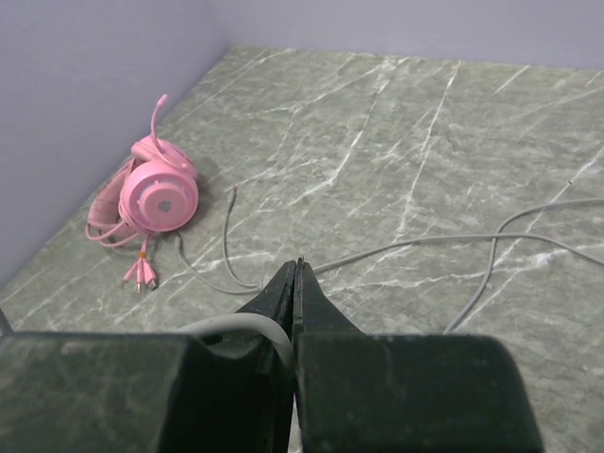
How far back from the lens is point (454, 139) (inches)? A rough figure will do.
From the lens, point (454, 139) is about 19 inches away.
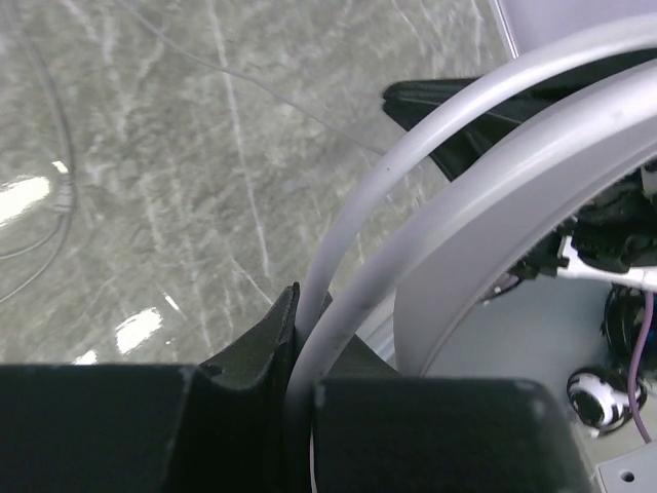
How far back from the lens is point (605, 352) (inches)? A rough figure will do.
From the lens, point (605, 352) is about 33 inches away.
